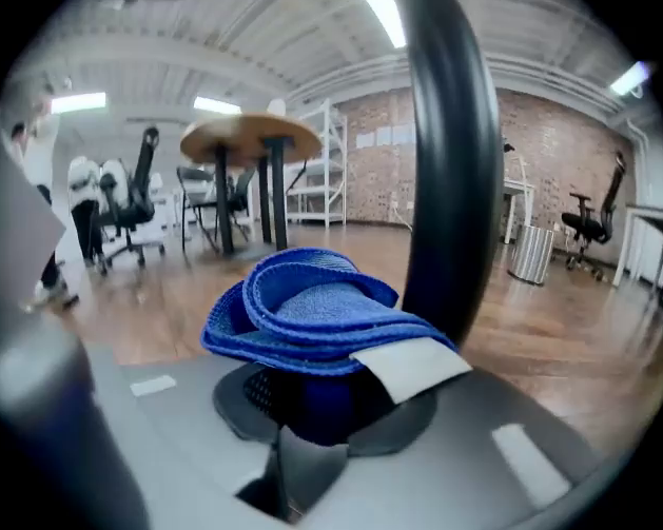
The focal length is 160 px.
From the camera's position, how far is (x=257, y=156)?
1.001 m

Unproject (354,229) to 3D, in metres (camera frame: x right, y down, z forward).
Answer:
(0.304, -0.470, 2.039)

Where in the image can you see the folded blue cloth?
(311, 310)

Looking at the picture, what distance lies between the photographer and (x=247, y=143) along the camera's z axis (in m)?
0.765

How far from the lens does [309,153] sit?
3.452 feet

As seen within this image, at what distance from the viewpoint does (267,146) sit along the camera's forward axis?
33.45 inches

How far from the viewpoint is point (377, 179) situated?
222.9cm

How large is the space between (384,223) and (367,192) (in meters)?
0.580

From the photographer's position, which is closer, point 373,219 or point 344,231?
point 344,231

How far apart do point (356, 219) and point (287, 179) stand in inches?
66.36

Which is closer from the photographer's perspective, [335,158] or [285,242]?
[285,242]

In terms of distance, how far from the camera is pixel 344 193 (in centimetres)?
254.2

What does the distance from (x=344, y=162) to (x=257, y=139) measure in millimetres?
2007

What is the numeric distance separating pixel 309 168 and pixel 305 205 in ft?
2.518

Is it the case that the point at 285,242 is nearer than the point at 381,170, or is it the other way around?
the point at 285,242

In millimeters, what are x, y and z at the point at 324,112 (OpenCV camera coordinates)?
(-104, -2259, 1790)

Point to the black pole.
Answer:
(448, 151)

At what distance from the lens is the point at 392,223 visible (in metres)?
2.301

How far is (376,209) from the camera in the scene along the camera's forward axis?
93.44 inches
